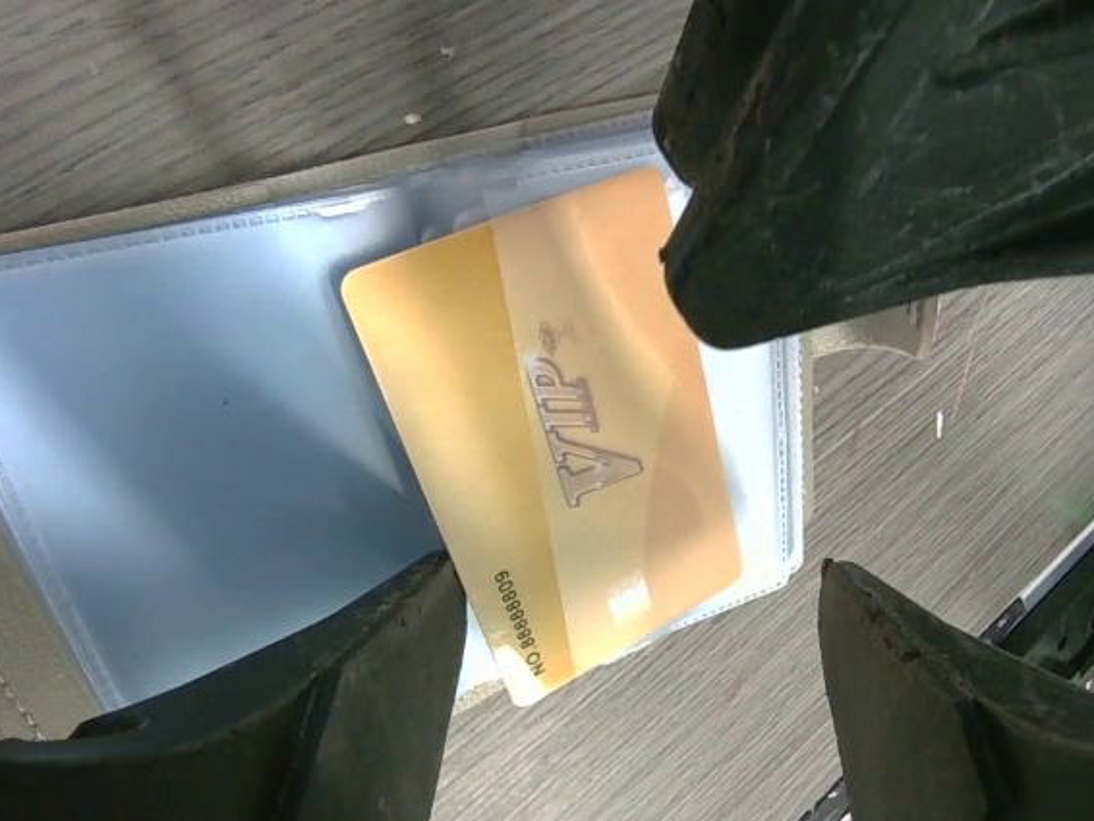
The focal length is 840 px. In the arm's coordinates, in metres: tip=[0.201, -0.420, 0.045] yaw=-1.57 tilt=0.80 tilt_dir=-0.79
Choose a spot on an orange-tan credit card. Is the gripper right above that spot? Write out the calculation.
Orange-tan credit card: at (530, 348)
Where the gripper would land: (622, 558)
Error right in the image ≈ -0.017 m
Error up in the image ≈ 0.041 m
Image right, in the arm's axes = (cos(yaw), sin(yaw)) = (cos(-1.57), sin(-1.57)) = (0.001, -1.000)
Image up, in the arm's axes = (-sin(yaw), cos(yaw)) = (1.000, 0.001)
Move = error right × image right + error up × image up = -0.017 × (0.001, -1.000) + 0.041 × (1.000, 0.001) = (0.041, 0.017) m
Goal = tip + move = (0.201, -0.420) + (0.041, 0.017) = (0.242, -0.403) m
Length of the move = √(0.041² + 0.017²) = 0.044 m
Lined up (within 0.02 m)? 0.044 ≥ 0.02, so no
